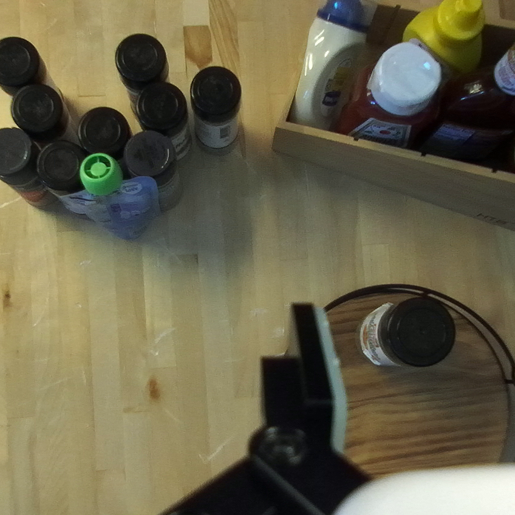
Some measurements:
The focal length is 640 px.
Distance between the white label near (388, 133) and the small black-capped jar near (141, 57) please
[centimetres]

Approximately 22.7 centimetres.

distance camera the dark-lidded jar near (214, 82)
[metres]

Approximately 0.555 metres.

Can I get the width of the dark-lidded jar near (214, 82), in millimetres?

Approximately 39 millimetres.

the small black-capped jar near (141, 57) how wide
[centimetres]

Approximately 4.4 centimetres.

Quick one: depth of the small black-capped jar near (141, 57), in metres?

Approximately 0.555 metres.

